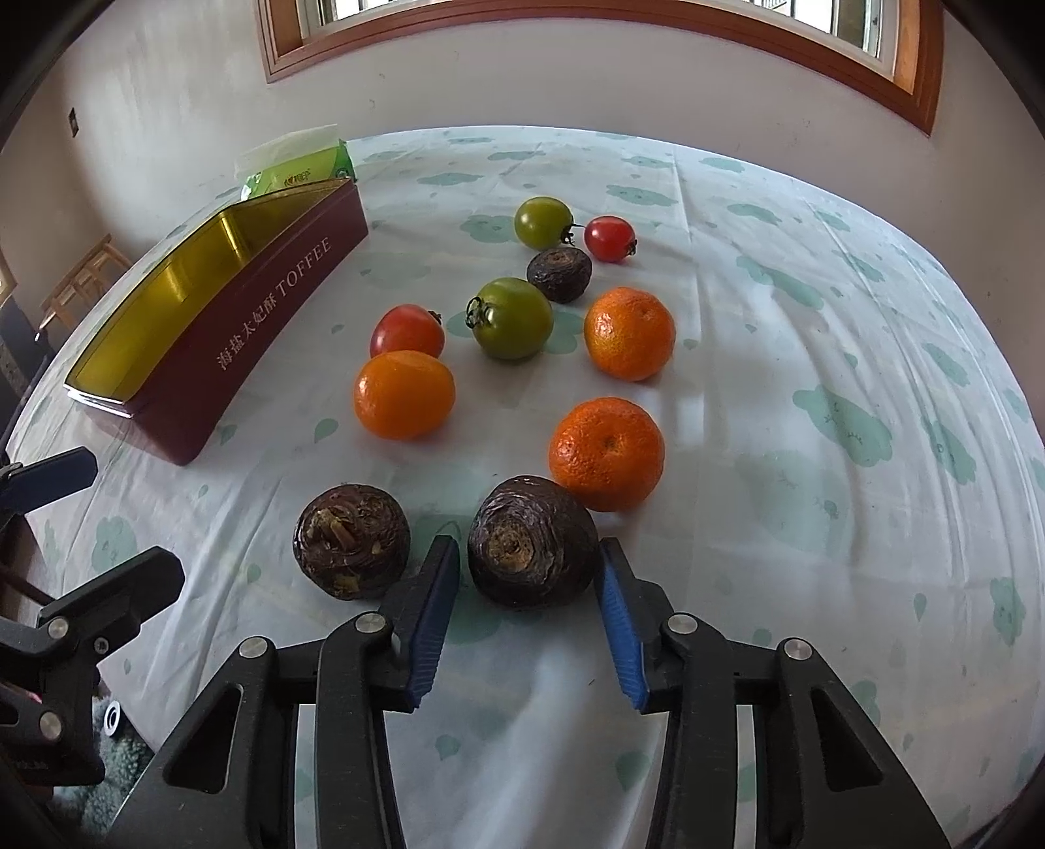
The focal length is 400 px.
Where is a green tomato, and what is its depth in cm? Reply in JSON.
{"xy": [509, 319], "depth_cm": 16.0}
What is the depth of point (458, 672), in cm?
11.0
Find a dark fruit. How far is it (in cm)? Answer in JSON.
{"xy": [531, 537], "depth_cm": 10.7}
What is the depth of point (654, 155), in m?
0.393
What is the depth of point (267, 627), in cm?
11.5
